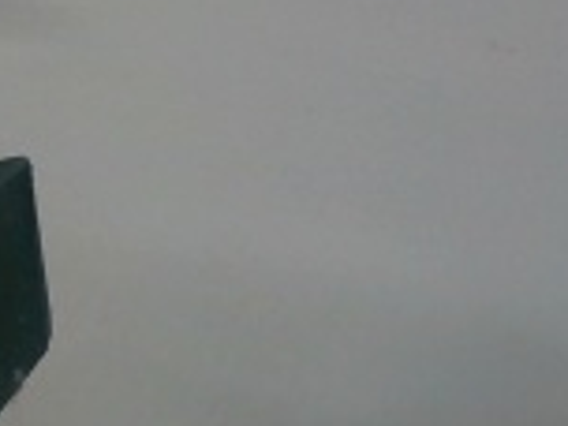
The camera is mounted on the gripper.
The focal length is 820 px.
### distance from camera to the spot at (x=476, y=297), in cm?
Looks like 19.0 centimetres.

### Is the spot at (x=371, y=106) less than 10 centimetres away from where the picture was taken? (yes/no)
no

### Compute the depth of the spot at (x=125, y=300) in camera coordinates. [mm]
About 203 millimetres.

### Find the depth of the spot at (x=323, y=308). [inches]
Approximately 7.6 inches.

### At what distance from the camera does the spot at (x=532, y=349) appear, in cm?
Estimated at 18.0 centimetres.

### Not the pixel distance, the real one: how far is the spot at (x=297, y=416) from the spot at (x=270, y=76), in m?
About 0.105 metres, straight-line.

